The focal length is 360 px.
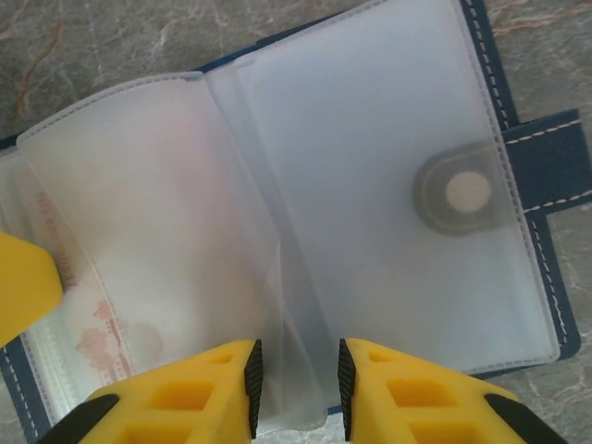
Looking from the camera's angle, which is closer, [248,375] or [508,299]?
[248,375]

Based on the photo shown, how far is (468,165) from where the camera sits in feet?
0.32

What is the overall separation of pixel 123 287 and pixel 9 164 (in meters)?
0.05

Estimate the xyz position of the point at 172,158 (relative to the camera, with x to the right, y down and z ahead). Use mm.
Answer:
(-33, -16, 94)

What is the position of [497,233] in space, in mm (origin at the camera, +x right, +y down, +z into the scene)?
(53, 4, 97)

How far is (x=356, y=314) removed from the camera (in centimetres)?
9.7

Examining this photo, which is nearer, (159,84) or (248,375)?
(248,375)

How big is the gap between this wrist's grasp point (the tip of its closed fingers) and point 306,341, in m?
0.004

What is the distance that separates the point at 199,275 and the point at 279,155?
3.8cm

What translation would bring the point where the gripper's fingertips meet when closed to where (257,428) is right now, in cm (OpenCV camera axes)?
(-1.2, 2.1, 0.3)

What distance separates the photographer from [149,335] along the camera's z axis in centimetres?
9.6

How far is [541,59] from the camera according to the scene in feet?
0.31

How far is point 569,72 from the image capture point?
94 millimetres

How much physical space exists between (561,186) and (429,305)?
0.05 metres

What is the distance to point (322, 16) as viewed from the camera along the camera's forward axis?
98mm

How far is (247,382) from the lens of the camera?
0.08 m

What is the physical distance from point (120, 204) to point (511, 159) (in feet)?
0.34

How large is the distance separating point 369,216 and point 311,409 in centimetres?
5.4

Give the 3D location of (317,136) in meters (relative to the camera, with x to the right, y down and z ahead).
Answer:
(0.005, -0.022, 0.097)

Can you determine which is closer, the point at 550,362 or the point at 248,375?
the point at 248,375

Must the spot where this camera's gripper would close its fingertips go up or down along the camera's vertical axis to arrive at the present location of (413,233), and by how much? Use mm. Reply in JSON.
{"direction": "up", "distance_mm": 31}

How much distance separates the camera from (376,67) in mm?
95

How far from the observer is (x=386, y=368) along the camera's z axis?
0.07 m

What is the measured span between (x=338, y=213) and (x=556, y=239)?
60 millimetres

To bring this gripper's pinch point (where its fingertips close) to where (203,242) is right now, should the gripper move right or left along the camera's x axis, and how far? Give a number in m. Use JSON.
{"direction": "left", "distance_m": 0.025}
